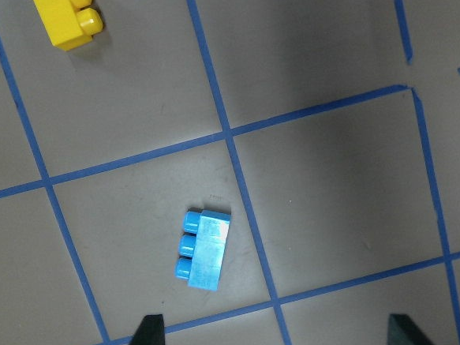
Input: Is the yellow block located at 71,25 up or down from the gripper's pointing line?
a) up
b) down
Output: a)
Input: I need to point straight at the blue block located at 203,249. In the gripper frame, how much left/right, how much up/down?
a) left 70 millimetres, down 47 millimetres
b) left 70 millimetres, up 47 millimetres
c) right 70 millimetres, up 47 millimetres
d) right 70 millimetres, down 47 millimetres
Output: a)
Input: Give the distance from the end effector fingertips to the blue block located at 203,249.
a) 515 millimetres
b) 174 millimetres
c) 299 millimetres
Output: c)
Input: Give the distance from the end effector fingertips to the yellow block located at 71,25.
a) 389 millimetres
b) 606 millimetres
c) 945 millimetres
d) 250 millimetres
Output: a)
